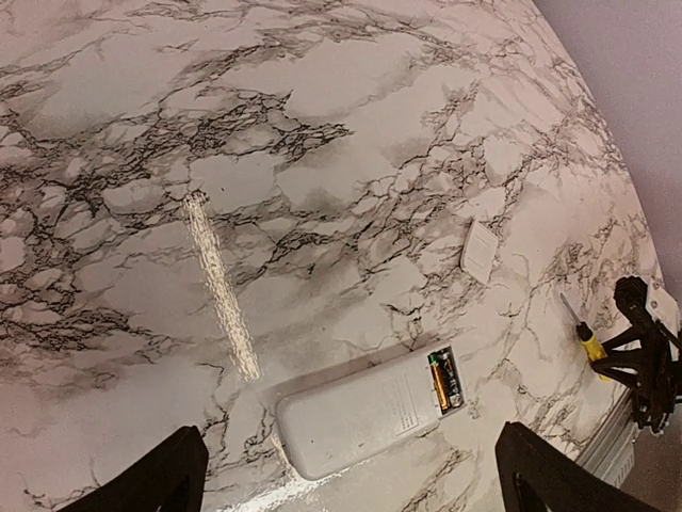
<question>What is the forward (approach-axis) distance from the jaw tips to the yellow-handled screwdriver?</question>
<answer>about 19.4 cm</answer>
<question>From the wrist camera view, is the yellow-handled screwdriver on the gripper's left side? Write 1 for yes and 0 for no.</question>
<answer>0</answer>
